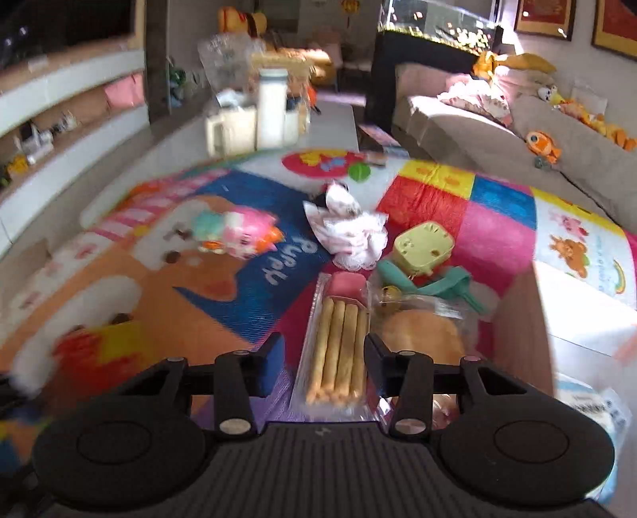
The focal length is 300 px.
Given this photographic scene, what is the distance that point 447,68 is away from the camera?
1.639 meters

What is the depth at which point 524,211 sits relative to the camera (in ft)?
1.055

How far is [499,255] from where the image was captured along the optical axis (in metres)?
0.281

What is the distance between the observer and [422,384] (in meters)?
0.072

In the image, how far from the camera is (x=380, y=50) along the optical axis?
5.632ft

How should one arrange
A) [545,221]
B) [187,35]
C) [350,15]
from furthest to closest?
[350,15] > [187,35] > [545,221]

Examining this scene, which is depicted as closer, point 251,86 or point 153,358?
point 153,358

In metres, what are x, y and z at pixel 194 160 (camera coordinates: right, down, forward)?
(-0.303, -0.256, 0.625)

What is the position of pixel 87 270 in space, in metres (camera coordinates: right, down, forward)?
(-0.224, 0.002, 0.218)

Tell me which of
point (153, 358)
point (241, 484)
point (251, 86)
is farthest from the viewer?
point (251, 86)

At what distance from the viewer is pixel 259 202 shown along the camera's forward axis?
311 millimetres

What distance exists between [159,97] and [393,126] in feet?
6.835

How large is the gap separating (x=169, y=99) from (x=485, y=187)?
117.15 inches

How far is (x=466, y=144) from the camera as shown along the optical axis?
96.8 cm

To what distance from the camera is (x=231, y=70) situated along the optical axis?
72.3 centimetres

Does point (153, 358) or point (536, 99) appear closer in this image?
point (153, 358)

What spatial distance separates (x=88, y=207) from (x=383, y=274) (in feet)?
2.011

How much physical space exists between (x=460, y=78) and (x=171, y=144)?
1.828 metres

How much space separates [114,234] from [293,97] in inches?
21.54

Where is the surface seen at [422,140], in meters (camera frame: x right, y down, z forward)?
(0.491, -0.631, 1.305)

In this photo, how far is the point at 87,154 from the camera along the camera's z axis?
137.6 centimetres

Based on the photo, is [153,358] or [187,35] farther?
[187,35]

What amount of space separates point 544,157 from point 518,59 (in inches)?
32.89
